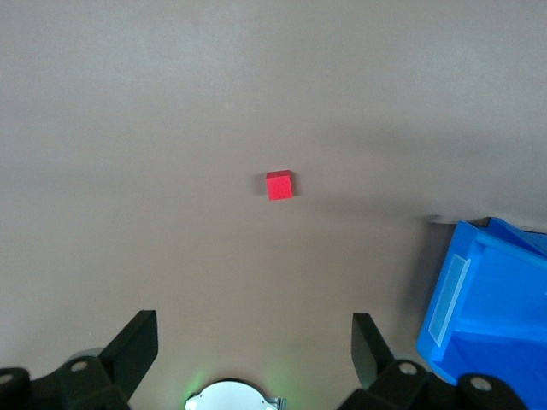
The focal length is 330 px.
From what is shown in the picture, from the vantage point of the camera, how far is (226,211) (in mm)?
526

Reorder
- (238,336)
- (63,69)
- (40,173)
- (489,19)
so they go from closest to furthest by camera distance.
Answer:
(489,19), (63,69), (40,173), (238,336)

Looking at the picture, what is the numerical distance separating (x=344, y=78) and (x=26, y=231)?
1.873 feet

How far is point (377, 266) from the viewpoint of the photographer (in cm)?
54.1

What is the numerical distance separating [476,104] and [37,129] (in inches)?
25.12

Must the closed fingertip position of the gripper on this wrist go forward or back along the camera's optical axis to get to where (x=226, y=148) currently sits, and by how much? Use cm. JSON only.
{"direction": "forward", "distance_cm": 32.7}

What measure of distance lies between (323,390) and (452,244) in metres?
0.377

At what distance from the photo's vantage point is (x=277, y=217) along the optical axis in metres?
0.524

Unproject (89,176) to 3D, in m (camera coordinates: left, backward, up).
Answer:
(0.294, -0.518, 0.051)

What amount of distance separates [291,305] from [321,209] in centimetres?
18.4

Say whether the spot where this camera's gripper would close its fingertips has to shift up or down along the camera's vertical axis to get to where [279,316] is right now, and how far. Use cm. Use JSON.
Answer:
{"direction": "down", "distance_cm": 12.9}

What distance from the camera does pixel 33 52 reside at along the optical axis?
0.460 metres

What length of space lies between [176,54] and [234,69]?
0.268 ft

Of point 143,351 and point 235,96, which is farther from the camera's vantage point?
point 235,96

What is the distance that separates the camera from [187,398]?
673 mm

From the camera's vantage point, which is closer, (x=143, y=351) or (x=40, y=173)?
(x=143, y=351)

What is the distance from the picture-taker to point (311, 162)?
0.491m

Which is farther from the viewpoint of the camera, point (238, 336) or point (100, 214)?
point (238, 336)

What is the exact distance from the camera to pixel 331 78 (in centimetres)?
45.0

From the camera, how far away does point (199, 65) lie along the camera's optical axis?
1.485 ft

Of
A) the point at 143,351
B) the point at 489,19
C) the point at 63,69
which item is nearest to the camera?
the point at 143,351

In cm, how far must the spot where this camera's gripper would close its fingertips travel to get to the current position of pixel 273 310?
43.5

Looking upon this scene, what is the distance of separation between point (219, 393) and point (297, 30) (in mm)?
655

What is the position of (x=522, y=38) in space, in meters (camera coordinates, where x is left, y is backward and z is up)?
(-0.314, -0.420, 0.217)

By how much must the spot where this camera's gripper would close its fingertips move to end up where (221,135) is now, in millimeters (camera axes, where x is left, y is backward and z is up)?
(69, -321, 170)

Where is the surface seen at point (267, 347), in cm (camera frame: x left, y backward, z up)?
(1.7, -61.3, -25.7)

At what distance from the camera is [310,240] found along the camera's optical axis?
1.751 ft
